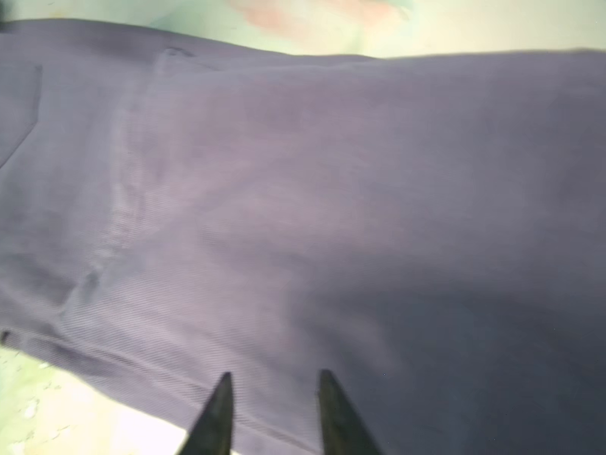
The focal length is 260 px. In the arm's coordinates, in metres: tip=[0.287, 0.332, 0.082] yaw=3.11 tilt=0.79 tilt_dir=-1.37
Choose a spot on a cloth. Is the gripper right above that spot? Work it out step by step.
Cloth: pixel (220, 207)
Going straight down, the gripper lands at: (292, 359)
Offset right in the picture ≈ -0.041 m
Offset up in the picture ≈ 0.085 m
Picture right, in the arm's axes = (cos(yaw), sin(yaw)) = (cos(3.11), sin(3.11)) = (-1.000, 0.032)
Picture up, in the arm's axes = (-sin(yaw), cos(yaw)) = (-0.032, -1.000)
Move = offset right × picture right + offset up × picture up = -0.041 × (-1.000, 0.032) + 0.085 × (-0.032, -1.000) = (0.038, -0.086) m
Goal = tip + move = (0.287, 0.332) + (0.038, -0.086) = (0.325, 0.246) m
Length of the move = √(0.038² + (-0.086)²) = 0.094 m
Lined up (within 0.02 m)? 0.094 ≥ 0.02, so no
